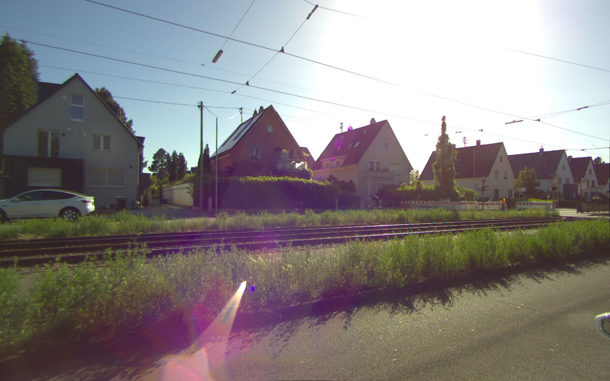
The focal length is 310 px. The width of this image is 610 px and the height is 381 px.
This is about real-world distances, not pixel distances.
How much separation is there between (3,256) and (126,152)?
20525mm

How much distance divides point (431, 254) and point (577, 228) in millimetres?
5800

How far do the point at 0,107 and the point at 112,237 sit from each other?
36073mm

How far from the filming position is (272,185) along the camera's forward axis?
25.7 meters

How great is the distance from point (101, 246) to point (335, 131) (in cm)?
4327

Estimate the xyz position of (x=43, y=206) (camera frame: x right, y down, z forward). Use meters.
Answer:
(-13.29, 0.69, 15.77)

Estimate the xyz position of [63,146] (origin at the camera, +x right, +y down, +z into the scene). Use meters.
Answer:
(-18.49, -3.41, 23.75)

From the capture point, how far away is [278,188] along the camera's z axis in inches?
1028

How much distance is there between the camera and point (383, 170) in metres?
39.1

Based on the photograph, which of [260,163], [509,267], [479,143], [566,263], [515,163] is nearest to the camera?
[509,267]

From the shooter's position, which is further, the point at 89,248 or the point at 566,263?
the point at 89,248

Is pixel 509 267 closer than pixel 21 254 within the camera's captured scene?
Yes

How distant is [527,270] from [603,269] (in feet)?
5.79

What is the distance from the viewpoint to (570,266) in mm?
6817

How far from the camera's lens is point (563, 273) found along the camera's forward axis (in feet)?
20.2

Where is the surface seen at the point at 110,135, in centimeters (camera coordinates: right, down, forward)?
(-1592, -443, 2531)

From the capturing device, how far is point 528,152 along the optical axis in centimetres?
7063

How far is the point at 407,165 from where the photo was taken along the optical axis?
141ft

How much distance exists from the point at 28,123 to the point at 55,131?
1.56 metres

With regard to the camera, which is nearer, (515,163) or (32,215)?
(32,215)

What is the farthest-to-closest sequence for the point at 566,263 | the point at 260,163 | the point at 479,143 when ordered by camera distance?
the point at 479,143
the point at 260,163
the point at 566,263

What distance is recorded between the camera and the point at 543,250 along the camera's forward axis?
7.37 m

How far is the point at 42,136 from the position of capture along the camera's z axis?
26432 millimetres
